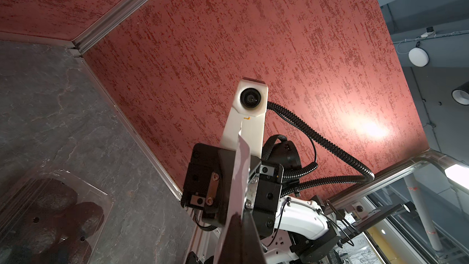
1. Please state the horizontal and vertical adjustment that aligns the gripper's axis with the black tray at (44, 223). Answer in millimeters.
left: 300 mm, then down: 174 mm
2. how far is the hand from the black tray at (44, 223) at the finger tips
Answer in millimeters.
roughly 368 mm
